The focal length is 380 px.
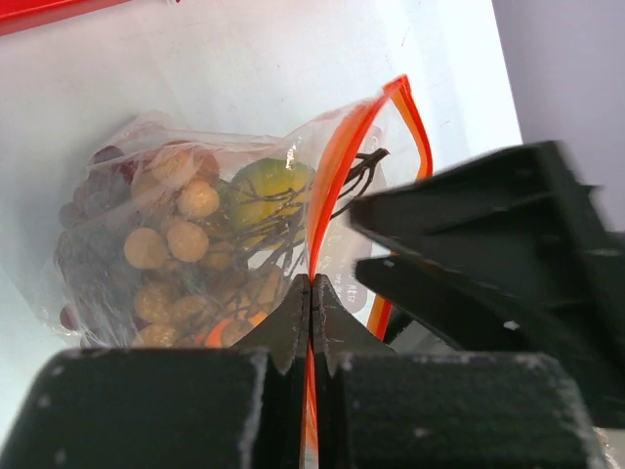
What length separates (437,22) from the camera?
0.54 meters

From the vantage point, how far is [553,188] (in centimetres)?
14.1

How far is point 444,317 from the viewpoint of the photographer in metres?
0.20

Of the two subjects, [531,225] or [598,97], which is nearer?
[531,225]

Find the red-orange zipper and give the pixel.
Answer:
(332,166)

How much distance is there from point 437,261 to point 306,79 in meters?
0.32

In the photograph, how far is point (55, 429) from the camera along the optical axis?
0.103 feet

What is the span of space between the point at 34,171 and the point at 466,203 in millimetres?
290

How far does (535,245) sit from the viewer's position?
14.1 centimetres

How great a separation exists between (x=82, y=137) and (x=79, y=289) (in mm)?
119

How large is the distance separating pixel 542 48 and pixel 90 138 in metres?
0.74

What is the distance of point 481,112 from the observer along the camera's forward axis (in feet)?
2.02

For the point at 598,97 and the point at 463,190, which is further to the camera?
the point at 598,97

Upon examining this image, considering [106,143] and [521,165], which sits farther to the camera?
[106,143]

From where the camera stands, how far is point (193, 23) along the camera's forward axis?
34.1cm

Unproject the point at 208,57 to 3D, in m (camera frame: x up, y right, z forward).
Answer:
(0.159, -0.097, 0.349)

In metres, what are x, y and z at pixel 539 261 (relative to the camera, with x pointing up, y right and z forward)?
(-0.011, 0.081, 0.138)

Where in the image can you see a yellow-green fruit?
(266, 189)

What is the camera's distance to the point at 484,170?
159mm
